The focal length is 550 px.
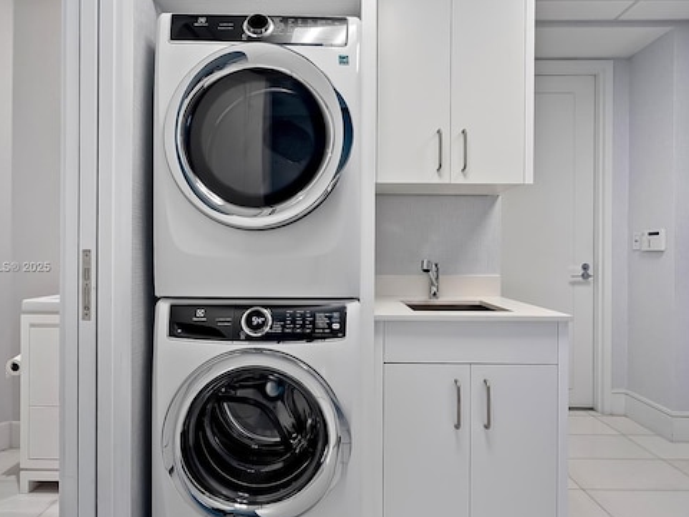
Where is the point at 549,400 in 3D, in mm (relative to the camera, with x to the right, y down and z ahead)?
(670, 466, 1814)

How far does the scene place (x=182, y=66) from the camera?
1.67m

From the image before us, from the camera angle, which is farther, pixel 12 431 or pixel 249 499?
pixel 12 431

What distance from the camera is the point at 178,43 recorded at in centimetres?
168

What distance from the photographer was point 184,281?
1678 mm

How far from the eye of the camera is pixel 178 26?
1.69m

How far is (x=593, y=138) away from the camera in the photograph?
3591 mm

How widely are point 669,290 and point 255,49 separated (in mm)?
2685

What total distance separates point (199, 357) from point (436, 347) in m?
0.76

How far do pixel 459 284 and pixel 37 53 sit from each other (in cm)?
238

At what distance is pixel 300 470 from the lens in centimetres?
165

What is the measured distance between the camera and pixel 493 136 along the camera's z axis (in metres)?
2.12

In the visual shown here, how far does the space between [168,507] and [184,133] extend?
1128 mm

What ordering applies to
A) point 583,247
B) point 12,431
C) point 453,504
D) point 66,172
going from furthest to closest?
1. point 583,247
2. point 12,431
3. point 453,504
4. point 66,172

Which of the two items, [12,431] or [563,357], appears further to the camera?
[12,431]

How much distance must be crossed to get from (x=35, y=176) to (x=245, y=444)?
6.32 feet

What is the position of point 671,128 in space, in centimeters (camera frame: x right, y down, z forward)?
(183, -73, 315)

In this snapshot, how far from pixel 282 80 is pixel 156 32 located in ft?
1.50

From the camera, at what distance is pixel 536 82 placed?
11.8ft

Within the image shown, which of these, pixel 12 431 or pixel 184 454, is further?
pixel 12 431

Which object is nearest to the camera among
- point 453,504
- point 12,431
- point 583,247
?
point 453,504

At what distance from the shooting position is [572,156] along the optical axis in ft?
11.8

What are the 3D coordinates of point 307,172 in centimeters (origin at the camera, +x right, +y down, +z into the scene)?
(-11, -26, 166)
